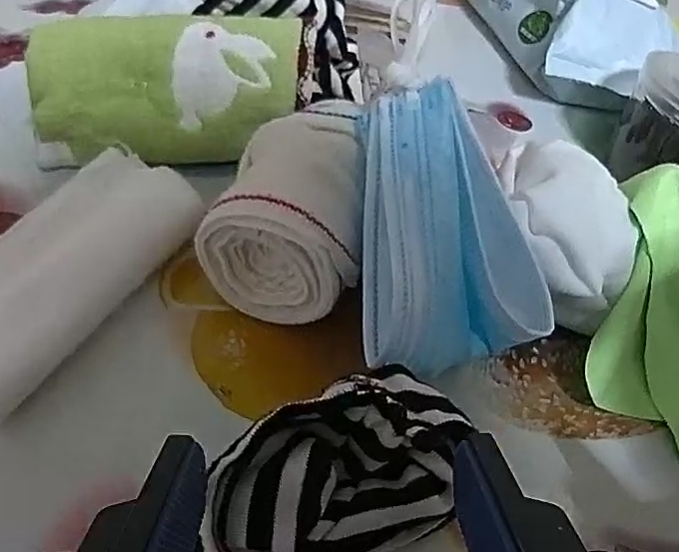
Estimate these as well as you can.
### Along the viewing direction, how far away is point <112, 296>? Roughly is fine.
18 centimeters

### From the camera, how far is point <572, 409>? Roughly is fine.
18 centimeters

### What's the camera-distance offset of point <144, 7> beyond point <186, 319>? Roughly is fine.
5 centimeters

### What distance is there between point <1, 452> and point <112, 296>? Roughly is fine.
6 centimeters

